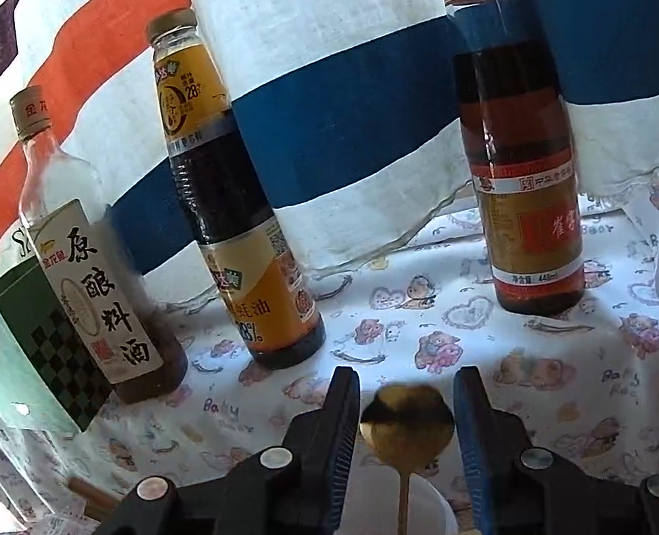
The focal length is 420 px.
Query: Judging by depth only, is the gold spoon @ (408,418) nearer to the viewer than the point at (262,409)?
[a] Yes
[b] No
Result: [a] Yes
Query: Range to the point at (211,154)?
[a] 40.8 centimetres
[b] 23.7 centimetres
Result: [b] 23.7 centimetres
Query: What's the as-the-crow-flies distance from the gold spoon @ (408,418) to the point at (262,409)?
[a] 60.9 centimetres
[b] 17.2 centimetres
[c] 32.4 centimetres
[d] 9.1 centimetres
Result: [b] 17.2 centimetres
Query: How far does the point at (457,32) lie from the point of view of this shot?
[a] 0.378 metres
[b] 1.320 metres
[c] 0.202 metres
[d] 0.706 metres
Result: [c] 0.202 metres
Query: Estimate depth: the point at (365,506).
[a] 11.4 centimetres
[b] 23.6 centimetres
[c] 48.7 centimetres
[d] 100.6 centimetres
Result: [b] 23.6 centimetres
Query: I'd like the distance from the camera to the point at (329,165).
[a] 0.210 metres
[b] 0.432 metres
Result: [a] 0.210 metres
